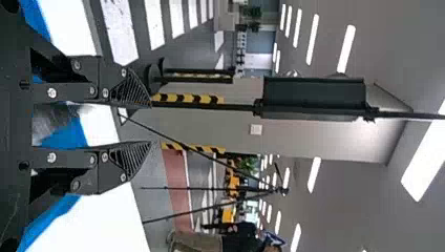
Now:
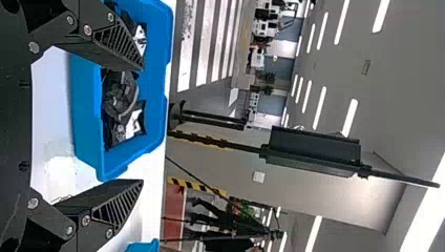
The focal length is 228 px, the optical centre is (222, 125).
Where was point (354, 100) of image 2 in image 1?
[350, 26]
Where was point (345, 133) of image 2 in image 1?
[343, 65]
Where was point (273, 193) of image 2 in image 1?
[272, 143]
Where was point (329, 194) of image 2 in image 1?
[329, 136]
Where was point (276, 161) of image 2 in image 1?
[272, 115]
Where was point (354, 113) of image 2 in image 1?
[351, 42]
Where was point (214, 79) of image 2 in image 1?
[193, 25]
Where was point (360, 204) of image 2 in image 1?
[362, 141]
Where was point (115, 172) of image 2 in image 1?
out of view
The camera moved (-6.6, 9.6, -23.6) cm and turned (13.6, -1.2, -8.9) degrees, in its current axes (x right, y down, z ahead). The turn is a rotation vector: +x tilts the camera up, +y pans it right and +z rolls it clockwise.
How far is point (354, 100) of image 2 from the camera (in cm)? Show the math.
Match in image 1: (350, 26)
Lens distortion: small
Without the rotation = (350, 26) rotated by (-13.6, 1.2, 8.9) degrees = (357, 104)
Disparity in y = 104 - 100 = 4 px, too small to triangulate
Depth by eye ≈ 422.7 cm
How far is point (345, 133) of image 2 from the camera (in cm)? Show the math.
Match in image 1: (343, 65)
Lens distortion: small
Without the rotation = (343, 65) rotated by (-13.6, 1.2, 8.9) degrees = (350, 139)
Disparity in y = 139 - 133 = 6 px, too small to triangulate
Depth by eye ≈ 429.4 cm
